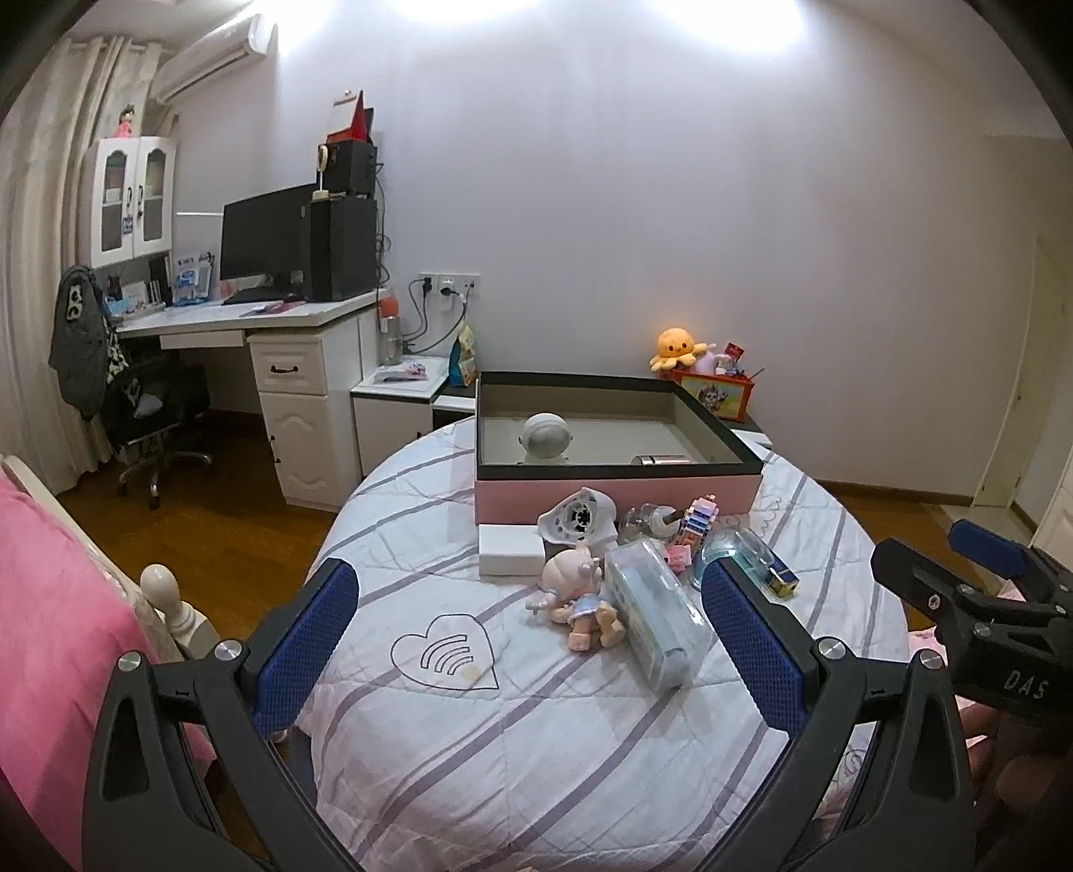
If the rule is 'grab the doll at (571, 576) unless it is farther from the camera than the monitor', should the doll be grabbed?
yes
Starting at the monitor in the picture, which horizontal direction leads toward the doll, left or right?
right
Which side of the frame, left or right, holds the monitor?
left
